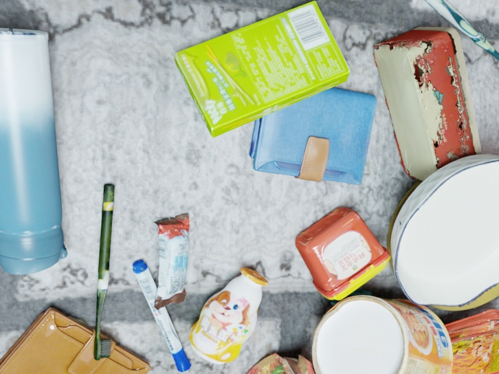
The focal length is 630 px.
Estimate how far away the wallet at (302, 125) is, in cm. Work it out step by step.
Opposite edges: (251, 136), (370, 136)
Real size ≈ 13.0 cm
Size in pixels = 370 − 251 = 119 px
Depth = focal length × real size ÷ size in pixels = 630 × 13.0 ÷ 119 = 68.8 cm
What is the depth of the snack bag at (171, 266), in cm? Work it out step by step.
Opposite edges: (172, 217), (171, 303)
Real size ≈ 9.4 cm
Size in pixels = √((172 − 171)² + (303 − 217)²) = 86 px
Depth = focal length × real size ÷ size in pixels = 630 × 9.4 ÷ 86 = 68.9 cm
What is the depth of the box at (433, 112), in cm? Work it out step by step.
Opposite edges: (411, 29), (446, 164)
Real size ≈ 15.6 cm
Size in pixels = √((446 − 411)² + (164 − 29)²) = 139 px
Depth = focal length × real size ÷ size in pixels = 630 × 15.6 ÷ 139 = 70.7 cm
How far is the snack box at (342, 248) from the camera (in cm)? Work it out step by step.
Opposite edges: (313, 283), (377, 239)
Real size ≈ 9.1 cm
Size in pixels = √((377 − 313)² + (283 − 239)²) = 78 px
Depth = focal length × real size ÷ size in pixels = 630 × 9.1 ÷ 78 = 73.5 cm
